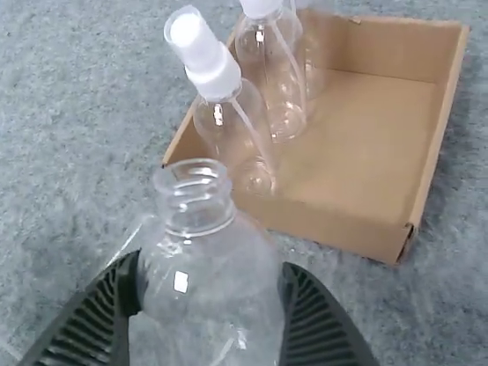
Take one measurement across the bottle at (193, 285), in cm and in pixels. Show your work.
Physical size ≈ 4.3 cm
Edge pixels: (136, 285), (278, 285)
Size in pixels = 278 - 136 = 142 px
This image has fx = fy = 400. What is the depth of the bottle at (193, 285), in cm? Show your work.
Distance = focal length · physical size / size in pixels = 400 · 4.3 / 142 = 12.1 cm
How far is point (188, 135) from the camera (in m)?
0.275
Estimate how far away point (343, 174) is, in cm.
28.4
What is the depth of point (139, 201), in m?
0.312
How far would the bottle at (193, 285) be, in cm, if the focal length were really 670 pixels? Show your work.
Distance = focal length · physical size / size in pixels = 670 · 4.3 / 142 = 20.3 cm
